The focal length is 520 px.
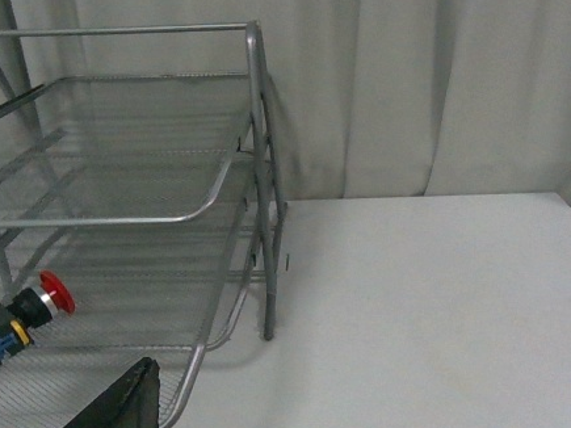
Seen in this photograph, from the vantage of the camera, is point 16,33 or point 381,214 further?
point 381,214

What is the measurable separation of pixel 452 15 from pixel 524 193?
10.94 inches

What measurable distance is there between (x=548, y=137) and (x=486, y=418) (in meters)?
0.430

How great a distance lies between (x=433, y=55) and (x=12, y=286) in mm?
534

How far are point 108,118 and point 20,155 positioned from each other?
0.173 m

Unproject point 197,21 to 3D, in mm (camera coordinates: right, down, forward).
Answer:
(-102, -224, 628)

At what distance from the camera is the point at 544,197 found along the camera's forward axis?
721 millimetres

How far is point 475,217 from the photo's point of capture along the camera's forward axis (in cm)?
68.3

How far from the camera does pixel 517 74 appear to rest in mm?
649

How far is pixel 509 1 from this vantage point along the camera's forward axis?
604mm

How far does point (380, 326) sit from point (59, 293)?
11.34 inches

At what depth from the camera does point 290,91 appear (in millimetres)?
666

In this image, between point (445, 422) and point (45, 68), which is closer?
point (445, 422)

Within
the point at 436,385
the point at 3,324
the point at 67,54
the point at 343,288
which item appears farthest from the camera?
the point at 67,54

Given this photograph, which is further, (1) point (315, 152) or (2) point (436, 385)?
(1) point (315, 152)

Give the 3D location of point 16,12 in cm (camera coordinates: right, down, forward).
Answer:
(-31.0, -23.2, 62.7)

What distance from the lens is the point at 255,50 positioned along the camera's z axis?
0.483 metres

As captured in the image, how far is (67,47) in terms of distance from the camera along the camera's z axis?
0.640 metres

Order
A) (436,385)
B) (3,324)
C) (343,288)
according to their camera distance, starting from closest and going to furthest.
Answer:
(3,324)
(436,385)
(343,288)

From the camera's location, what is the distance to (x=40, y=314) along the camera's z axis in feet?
1.245

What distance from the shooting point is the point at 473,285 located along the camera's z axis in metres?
0.556

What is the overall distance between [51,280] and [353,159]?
0.436m

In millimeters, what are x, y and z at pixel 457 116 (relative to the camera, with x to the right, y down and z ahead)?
(222, -126, 671)
